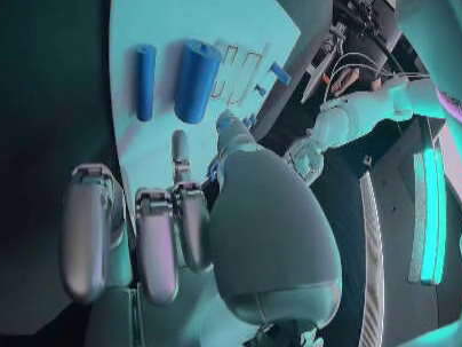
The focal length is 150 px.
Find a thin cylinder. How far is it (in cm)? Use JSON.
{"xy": [145, 80], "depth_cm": 9.7}
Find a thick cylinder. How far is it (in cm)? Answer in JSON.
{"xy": [197, 78], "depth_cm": 11.9}
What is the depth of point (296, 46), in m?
0.317
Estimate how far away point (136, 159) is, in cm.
16.3
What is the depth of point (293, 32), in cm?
24.8
